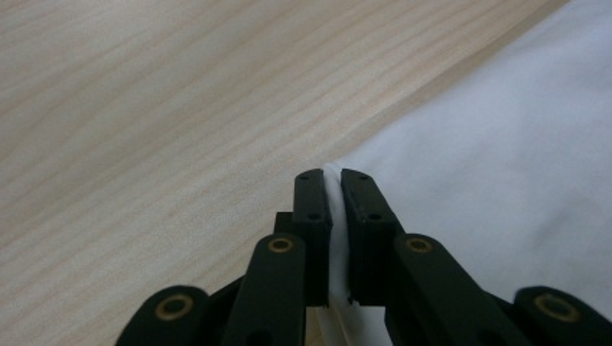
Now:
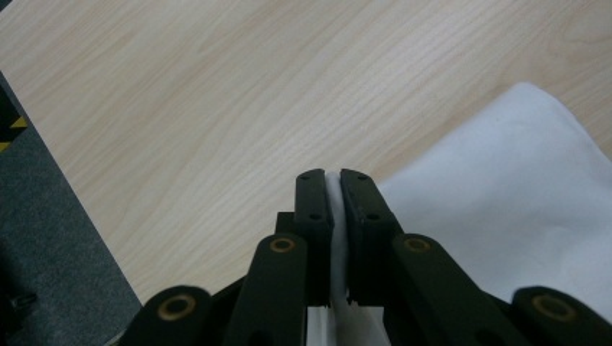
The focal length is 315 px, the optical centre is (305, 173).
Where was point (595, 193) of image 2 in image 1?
out of view
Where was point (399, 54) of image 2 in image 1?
[366, 33]
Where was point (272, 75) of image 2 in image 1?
[153, 35]
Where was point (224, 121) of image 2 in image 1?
[40, 101]
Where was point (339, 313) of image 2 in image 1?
moved
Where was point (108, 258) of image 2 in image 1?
out of view
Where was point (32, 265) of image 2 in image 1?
out of view
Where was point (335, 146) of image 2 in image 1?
[255, 164]
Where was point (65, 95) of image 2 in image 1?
out of view
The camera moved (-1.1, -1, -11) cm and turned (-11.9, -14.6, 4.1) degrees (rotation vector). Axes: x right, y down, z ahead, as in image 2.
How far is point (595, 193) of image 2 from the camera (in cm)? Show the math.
Match in image 1: out of view, so can't triangulate
Estimated depth ≈ 19.6 cm
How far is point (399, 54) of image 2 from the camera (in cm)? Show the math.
Match in image 1: (366, 33)
Lens distortion: small
Without the rotation = (366, 33) rotated by (11.9, 14.6, -4.1) degrees = (455, -82)
Disparity in y = -82 - 54 = -136 px
Pixels from centre = -82 - 173 = -255 px
Depth = (focal length · move down - pixels from centre · move ahead) / disparity = (315 · (-1) - (-255) · (-11)) / (-136) = (-315 - 2805) / (-136) = -3120 / (-136) = 22.9 cm
